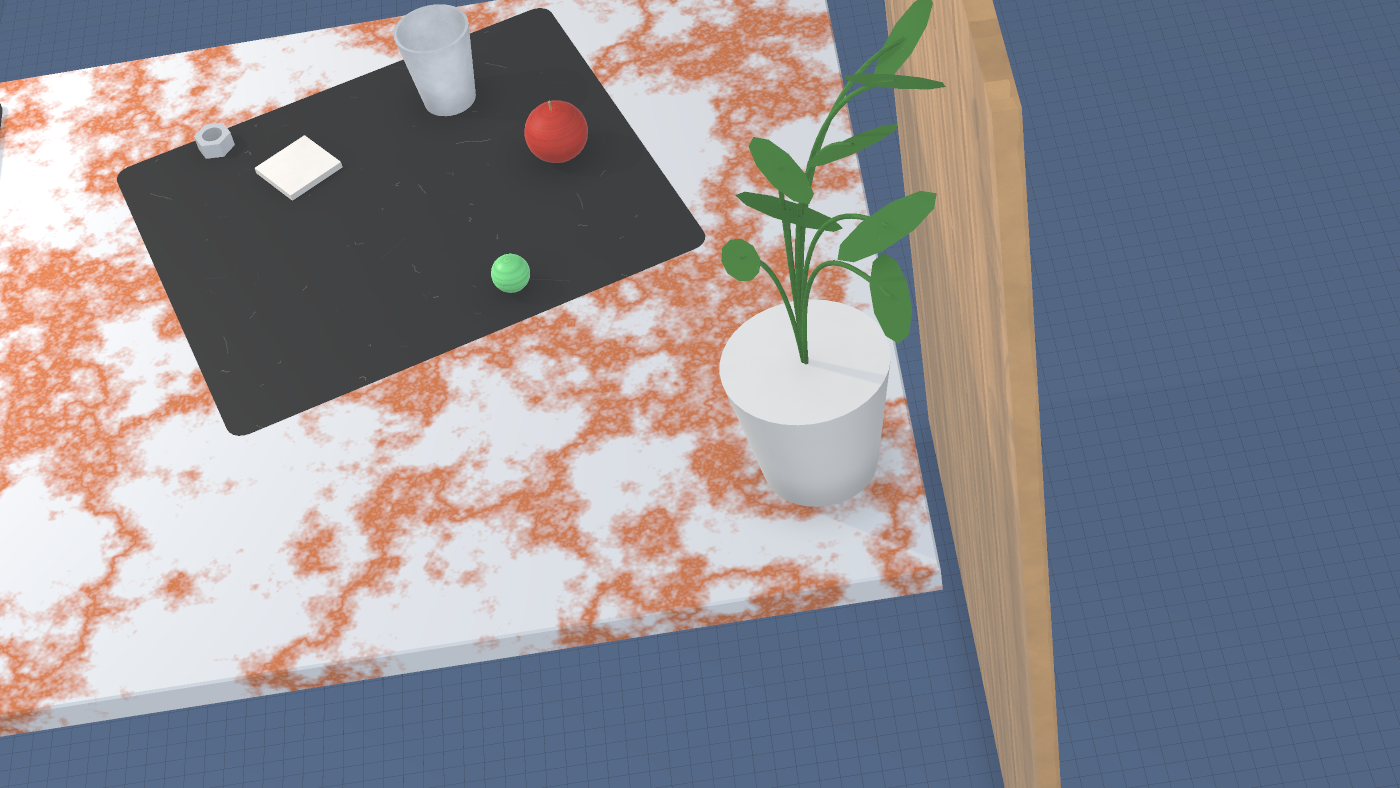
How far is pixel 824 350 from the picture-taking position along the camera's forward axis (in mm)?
2035

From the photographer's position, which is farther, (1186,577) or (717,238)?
(1186,577)

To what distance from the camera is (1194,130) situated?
344.7 centimetres

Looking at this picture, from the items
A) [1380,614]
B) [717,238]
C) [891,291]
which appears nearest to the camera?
[891,291]

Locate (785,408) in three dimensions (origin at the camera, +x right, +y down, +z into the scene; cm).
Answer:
(6.8, 1.1, 199.8)

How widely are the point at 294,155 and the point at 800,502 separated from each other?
696 mm

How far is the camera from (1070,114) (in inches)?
137.94

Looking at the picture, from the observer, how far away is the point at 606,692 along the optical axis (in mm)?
2938

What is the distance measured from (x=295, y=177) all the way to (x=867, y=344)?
0.69 m

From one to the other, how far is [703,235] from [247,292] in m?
0.43

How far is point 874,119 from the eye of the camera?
139.86 inches

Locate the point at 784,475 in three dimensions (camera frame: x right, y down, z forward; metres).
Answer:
(0.069, 0.066, 2.059)

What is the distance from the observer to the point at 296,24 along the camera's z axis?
3884 mm

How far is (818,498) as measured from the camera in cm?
207.7

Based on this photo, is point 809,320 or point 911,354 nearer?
point 809,320

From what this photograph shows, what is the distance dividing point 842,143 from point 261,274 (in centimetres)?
75.8

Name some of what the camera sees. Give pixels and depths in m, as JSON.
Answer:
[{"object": "tile", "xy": [298, 167], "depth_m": 2.461}, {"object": "nut", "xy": [214, 140], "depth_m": 2.491}]

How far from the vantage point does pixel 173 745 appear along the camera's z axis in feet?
9.75
